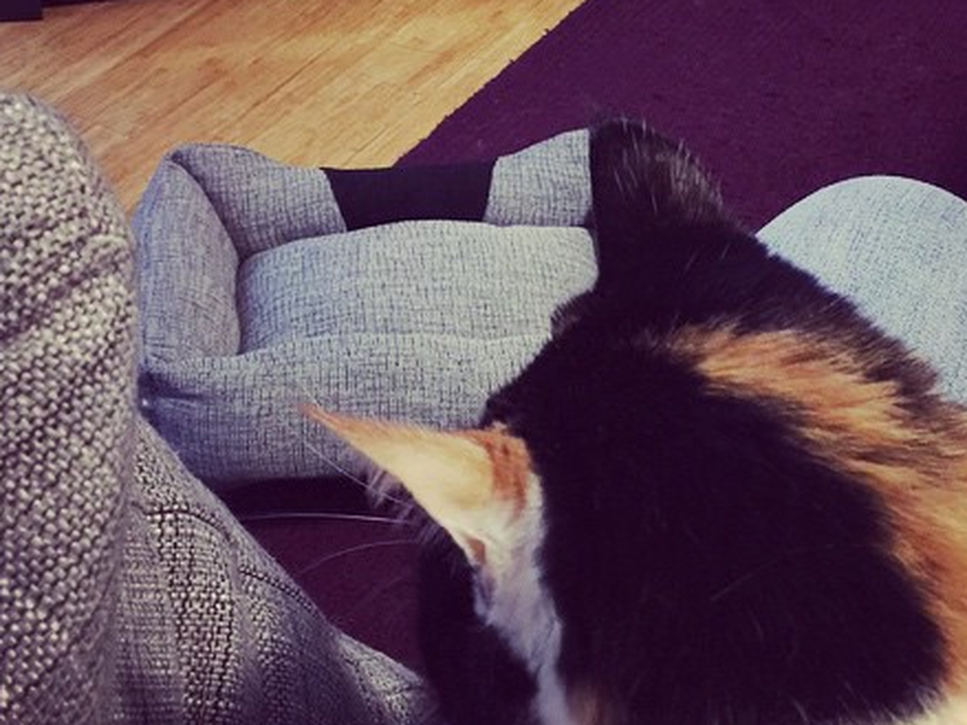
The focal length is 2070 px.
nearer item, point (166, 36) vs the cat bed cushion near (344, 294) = cat bed cushion near (344, 294)
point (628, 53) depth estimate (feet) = 6
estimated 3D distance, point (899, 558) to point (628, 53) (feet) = 3
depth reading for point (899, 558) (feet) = 3
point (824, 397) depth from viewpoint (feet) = 3
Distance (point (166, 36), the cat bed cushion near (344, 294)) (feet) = 2
